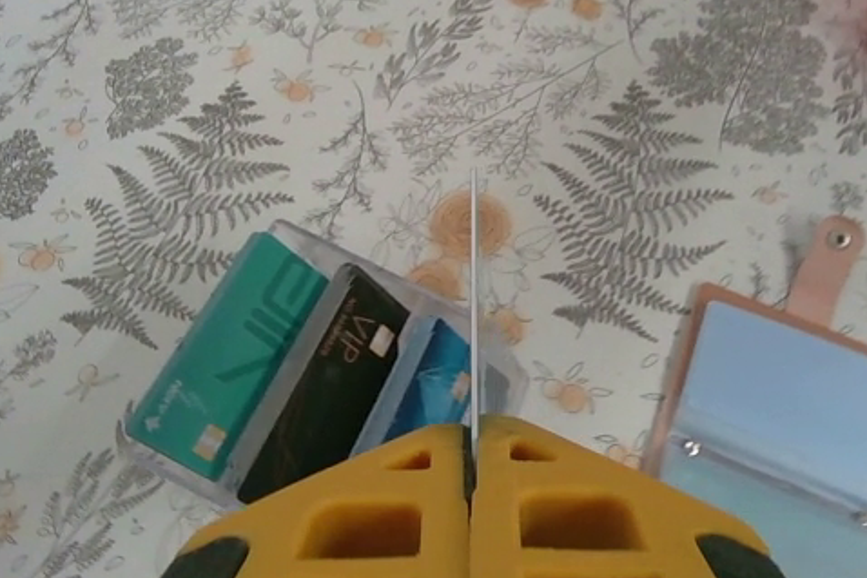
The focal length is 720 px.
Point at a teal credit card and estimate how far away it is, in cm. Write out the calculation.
Location: (193, 417)
Edges: (168, 458), (295, 255)
Span in the image = √((295 - 168)² + (458 - 255)²) = 239 px
Actual span ≈ 8.5 cm
Depth = focal length · actual span / span in the image = 720 · 8.5 / 239 = 25.6 cm
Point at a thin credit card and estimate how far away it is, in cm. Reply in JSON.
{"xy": [329, 404], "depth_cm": 26.4}
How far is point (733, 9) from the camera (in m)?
0.454
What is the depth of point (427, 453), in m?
0.082
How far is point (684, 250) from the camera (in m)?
0.360
